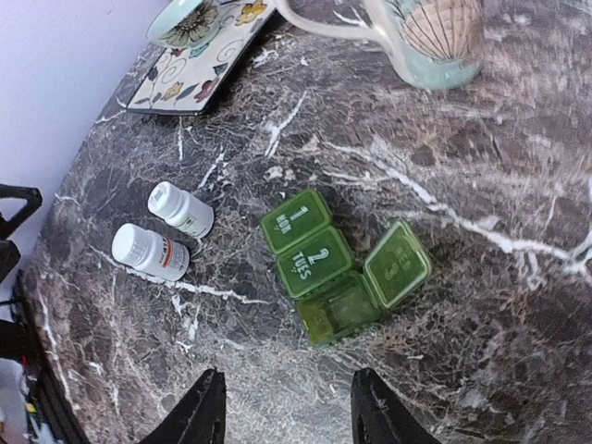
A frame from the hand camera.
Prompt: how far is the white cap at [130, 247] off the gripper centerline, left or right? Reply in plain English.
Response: The arm's lateral step to align the jaws with the white cap at [130, 247] is 11.0 centimeters left.

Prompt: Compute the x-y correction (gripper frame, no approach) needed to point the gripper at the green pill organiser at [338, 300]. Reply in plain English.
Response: In the end effector's frame, pointing the fingers straight at the green pill organiser at [338, 300] calls for a shift of 2.6 centimeters right and 2.0 centimeters down.

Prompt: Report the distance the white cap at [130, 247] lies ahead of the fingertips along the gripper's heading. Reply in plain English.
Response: The approach-axis offset between the TCP and the white cap at [130, 247] is 11.4 centimeters.

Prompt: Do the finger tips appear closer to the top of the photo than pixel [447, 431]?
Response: Yes.

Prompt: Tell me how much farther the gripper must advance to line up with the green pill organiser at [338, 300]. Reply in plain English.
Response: Only counting the approach direction, the green pill organiser at [338, 300] is forward of the fingertip plane by 6.8 centimeters.

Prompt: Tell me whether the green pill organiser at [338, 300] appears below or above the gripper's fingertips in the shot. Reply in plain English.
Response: The green pill organiser at [338, 300] appears above the gripper's fingertips in the shot.

